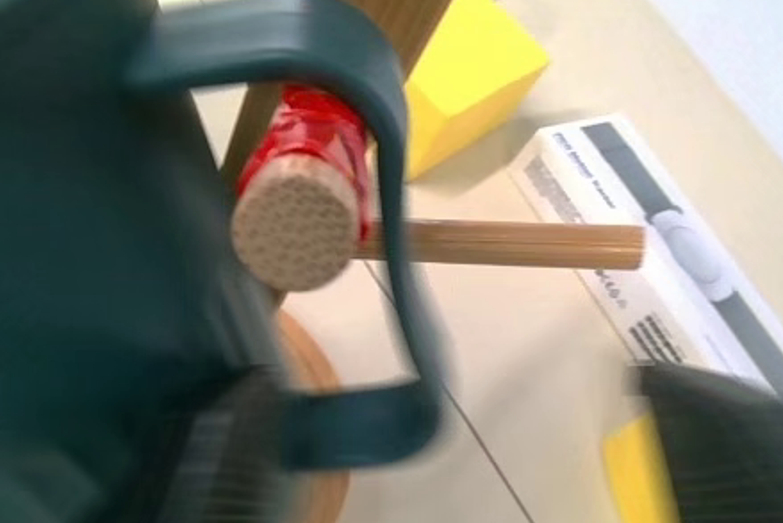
**Question:** Determine the physical width of the peg. Use cm. Tell me briefly.
**Answer:** The peg measures 1.3 cm across.

**Question:** Find the distance between the handle and the camera. Use cm. Tell me briefly.
**Answer:** The depth of the handle is 7.1 cm.

**Question:** The peg is how far from the camera in cm? Use a full sentence.
**Answer:** From the look of it, the peg is 6.4 cm from the camera.

